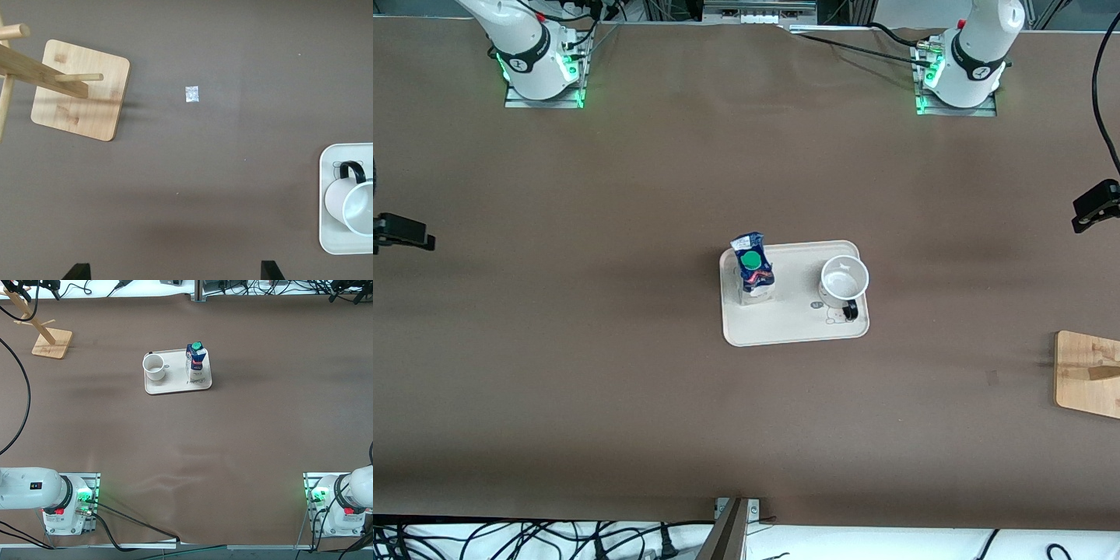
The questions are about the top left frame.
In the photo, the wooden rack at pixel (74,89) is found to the left of the gripper.
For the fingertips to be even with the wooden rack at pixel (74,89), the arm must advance 0.336 m.
